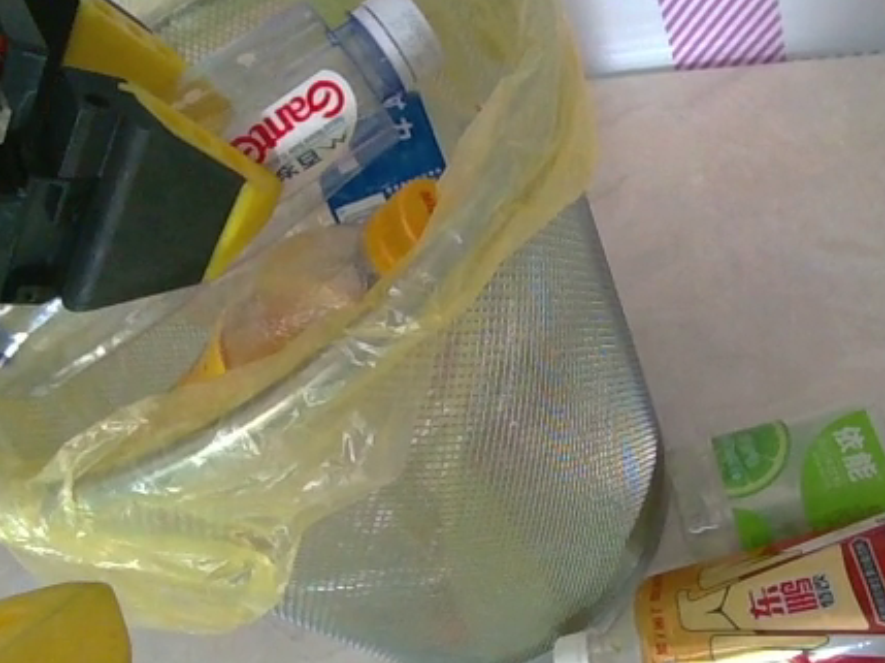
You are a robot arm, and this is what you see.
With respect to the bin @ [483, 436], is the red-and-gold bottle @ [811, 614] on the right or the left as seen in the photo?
Right.
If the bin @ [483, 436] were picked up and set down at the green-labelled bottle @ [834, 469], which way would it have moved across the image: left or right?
Right.
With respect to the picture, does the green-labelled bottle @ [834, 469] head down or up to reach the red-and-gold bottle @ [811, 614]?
Down.
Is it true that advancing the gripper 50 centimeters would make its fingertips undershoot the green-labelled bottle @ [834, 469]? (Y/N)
N.
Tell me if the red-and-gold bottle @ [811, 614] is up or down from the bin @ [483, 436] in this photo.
Down.
